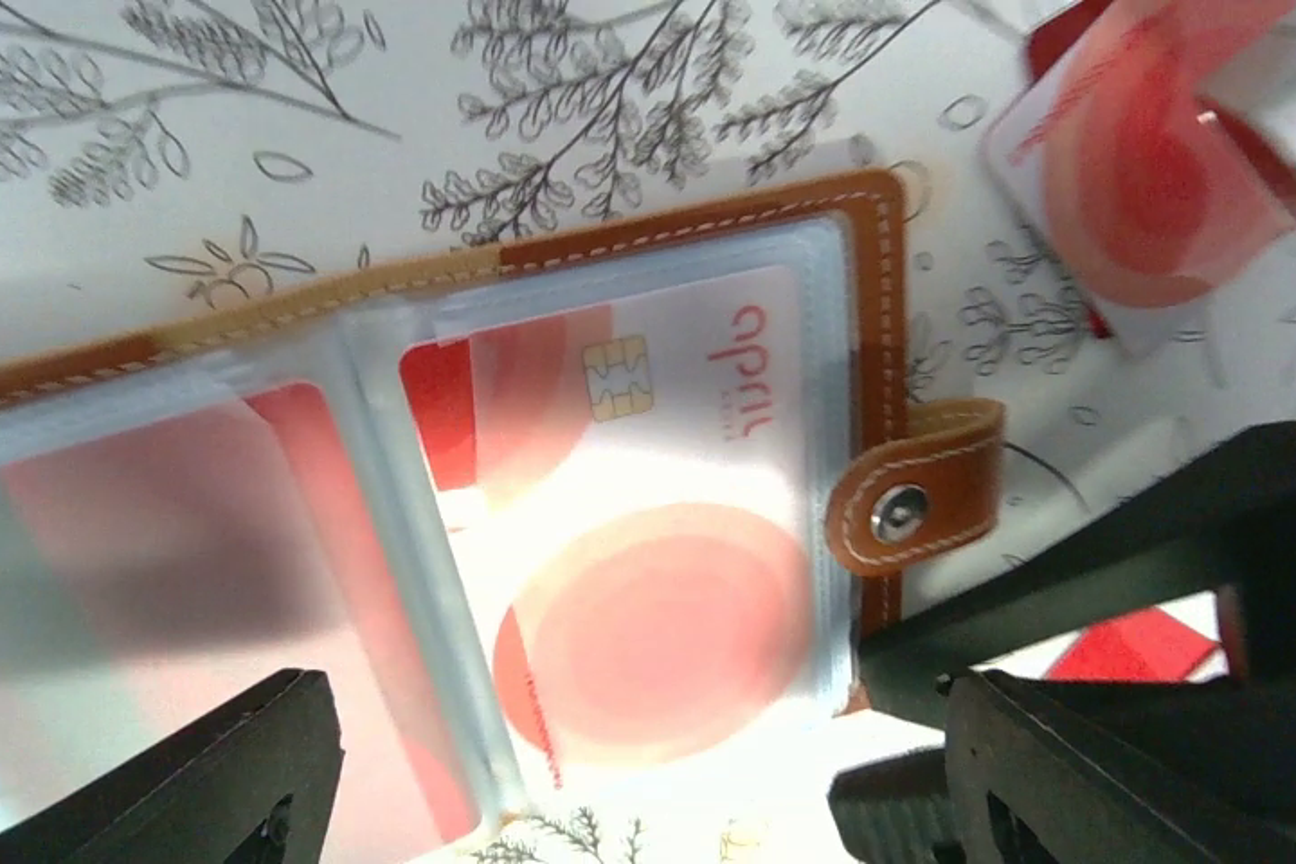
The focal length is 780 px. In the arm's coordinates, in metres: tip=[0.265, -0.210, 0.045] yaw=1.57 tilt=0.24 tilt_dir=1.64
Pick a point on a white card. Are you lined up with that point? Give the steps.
White card: pixel (659, 539)
Where the gripper would land: (599, 571)
Gap right in the picture ≈ 0.010 m
Gap up in the picture ≈ 0.004 m
Picture right, in the arm's axes = (cos(yaw), sin(yaw)) = (cos(1.57), sin(1.57)) = (0.001, 1.000)
Picture up, in the arm's axes = (-sin(yaw), cos(yaw)) = (-1.000, 0.001)
Move = gap right · picture right + gap up · picture up = 0.010 · (0.001, 1.000) + 0.004 · (-1.000, 0.001) = (-0.004, 0.010) m
Goal = tip + move = (0.265, -0.210) + (-0.004, 0.010) = (0.261, -0.200) m
Length of the move = √((-0.004)² + 0.010²) = 0.011 m
Lined up (within 0.02 m)? 0.011 < 0.02, so yes
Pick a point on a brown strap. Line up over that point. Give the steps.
Brown strap: pixel (917, 488)
Where the gripper would land: (599, 571)
Gap right in the picture ≈ 0.045 m
Gap up in the picture ≈ 0.016 m
Picture right, in the arm's axes = (cos(yaw), sin(yaw)) = (cos(1.57), sin(1.57)) = (0.001, 1.000)
Picture up, in the arm's axes = (-sin(yaw), cos(yaw)) = (-1.000, 0.001)
Move = gap right · picture right + gap up · picture up = 0.045 · (0.001, 1.000) + 0.016 · (-1.000, 0.001) = (-0.016, 0.045) m
Goal = tip + move = (0.265, -0.210) + (-0.016, 0.045) = (0.249, -0.165) m
Length of the move = √((-0.016)² + 0.045²) = 0.048 m
Lined up to begin with (within 0.02 m)? 0.048 ≥ 0.02, so no
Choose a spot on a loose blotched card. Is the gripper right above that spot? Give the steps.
Loose blotched card: pixel (1142, 161)
Where the gripper would land: (599, 571)
Gap right in the picture ≈ 0.089 m
Gap up in the picture ≈ 0.058 m
Picture right, in the arm's axes = (cos(yaw), sin(yaw)) = (cos(1.57), sin(1.57)) = (0.001, 1.000)
Picture up, in the arm's axes = (-sin(yaw), cos(yaw)) = (-1.000, 0.001)
Move = gap right · picture right + gap up · picture up = 0.089 · (0.001, 1.000) + 0.058 · (-1.000, 0.001) = (-0.058, 0.089) m
Goal = tip + move = (0.265, -0.210) + (-0.058, 0.089) = (0.207, -0.121) m
Length of the move = √((-0.058)² + 0.089²) = 0.106 m
Lined up (within 0.02 m)? 0.106 ≥ 0.02, so no
